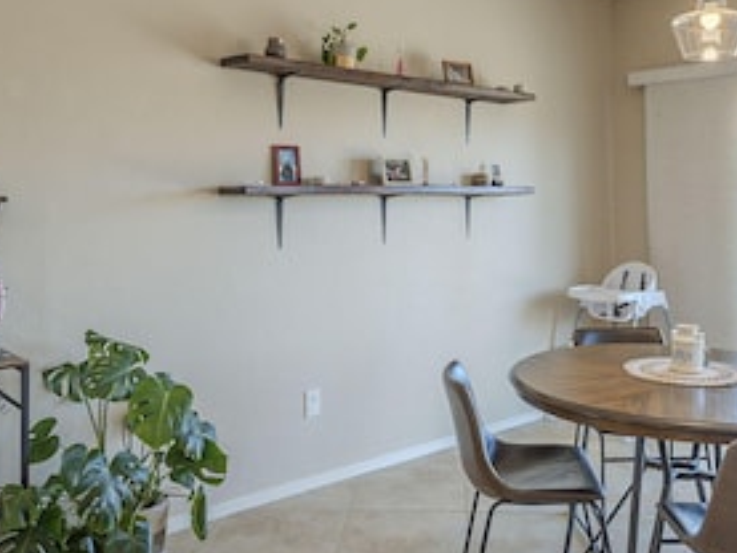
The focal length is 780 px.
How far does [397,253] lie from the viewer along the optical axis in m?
3.89

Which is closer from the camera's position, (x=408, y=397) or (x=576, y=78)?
(x=408, y=397)

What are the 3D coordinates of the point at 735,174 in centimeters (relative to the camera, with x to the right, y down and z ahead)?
(213, -60, 430)

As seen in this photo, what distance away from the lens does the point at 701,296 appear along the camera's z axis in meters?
4.52

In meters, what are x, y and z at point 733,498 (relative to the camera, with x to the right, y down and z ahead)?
(0.87, 0.52, 1.85)

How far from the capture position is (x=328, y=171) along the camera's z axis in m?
3.59

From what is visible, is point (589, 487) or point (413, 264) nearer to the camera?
point (589, 487)

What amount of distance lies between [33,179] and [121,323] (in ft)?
2.04

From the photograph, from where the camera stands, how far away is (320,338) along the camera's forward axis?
363cm

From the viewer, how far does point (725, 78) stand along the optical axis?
4258mm

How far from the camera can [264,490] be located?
3520 millimetres

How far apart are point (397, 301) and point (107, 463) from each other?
5.48 feet

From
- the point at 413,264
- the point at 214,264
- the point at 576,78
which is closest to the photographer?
the point at 214,264

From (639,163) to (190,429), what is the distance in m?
3.36

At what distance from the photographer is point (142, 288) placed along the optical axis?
308 centimetres

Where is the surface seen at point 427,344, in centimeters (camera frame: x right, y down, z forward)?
(31, 34, 405)

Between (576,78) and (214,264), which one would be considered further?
(576,78)

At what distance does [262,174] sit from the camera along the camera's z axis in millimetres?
3381

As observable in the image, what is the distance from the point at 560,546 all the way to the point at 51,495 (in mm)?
1793

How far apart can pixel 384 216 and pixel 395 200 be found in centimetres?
11

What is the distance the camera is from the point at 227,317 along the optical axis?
333 cm

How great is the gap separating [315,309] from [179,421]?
3.41 feet

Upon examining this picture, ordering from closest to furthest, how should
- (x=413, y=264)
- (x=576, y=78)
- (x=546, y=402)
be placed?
1. (x=546, y=402)
2. (x=413, y=264)
3. (x=576, y=78)
